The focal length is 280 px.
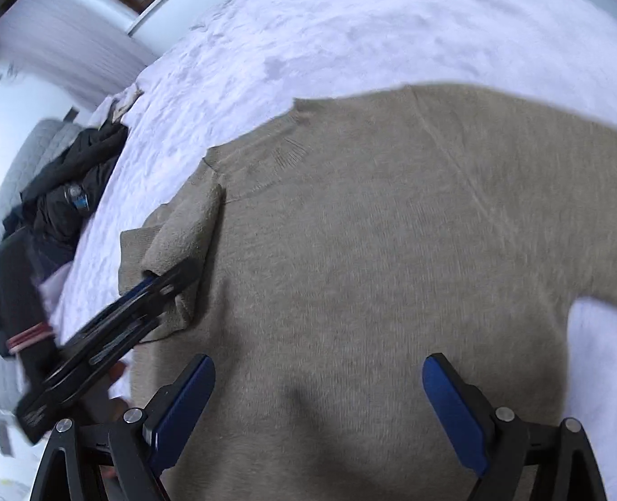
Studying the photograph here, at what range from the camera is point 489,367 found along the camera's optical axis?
10.9 cm

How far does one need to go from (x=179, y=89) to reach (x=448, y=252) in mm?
655

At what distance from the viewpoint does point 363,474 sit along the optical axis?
0.119 metres

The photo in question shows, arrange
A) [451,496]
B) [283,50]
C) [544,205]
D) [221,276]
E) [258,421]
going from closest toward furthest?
[451,496]
[544,205]
[258,421]
[221,276]
[283,50]

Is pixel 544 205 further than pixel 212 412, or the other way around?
pixel 212 412

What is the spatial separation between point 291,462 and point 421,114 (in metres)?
0.269

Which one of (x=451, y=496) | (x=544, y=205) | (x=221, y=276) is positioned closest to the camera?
(x=451, y=496)

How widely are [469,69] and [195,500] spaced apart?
18.62 inches

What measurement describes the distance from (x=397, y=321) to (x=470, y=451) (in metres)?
0.091

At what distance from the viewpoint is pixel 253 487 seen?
0.479ft

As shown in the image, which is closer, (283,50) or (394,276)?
(394,276)

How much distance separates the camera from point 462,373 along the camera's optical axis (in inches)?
4.57

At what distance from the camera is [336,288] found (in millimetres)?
173

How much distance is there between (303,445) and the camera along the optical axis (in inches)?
5.65

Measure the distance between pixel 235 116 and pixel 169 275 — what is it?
227mm

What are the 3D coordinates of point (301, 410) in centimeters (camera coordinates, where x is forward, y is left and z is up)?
(15.4, 0.5, -10.0)

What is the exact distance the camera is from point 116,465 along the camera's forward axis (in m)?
0.041

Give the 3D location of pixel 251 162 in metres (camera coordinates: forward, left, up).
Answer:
(0.265, 0.057, 0.089)

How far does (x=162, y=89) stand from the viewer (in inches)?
24.03

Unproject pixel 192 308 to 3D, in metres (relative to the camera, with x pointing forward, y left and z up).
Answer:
(0.230, 0.105, -0.050)

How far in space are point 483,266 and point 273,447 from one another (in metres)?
0.177

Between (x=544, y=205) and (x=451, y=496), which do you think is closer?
(x=451, y=496)

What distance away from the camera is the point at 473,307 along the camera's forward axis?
0.412 feet
